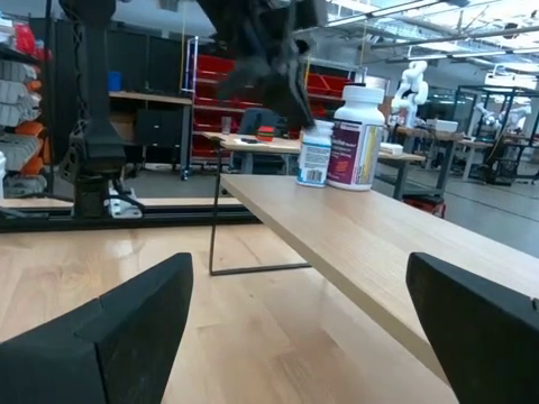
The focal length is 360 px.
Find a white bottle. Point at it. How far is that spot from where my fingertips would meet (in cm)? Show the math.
Where the fingertips would meet: pixel (299, 264), depth ≈ 10.9 cm
White bottle: pixel (313, 158), depth ≈ 45.2 cm
Ahead = object depth − fingertip depth = 45.2 − 10.9 = 34.3 cm
Right of the fingertips ≈ 5.1 cm
Down from the fingertips ≈ -7.3 cm
Distance = √(ahead² + right² + down²) = √(34.3² + 5.1² + (-7.3)²) = 35.4 cm
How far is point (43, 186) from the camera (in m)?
2.86
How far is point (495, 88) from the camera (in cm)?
478.1
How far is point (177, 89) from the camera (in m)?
3.78
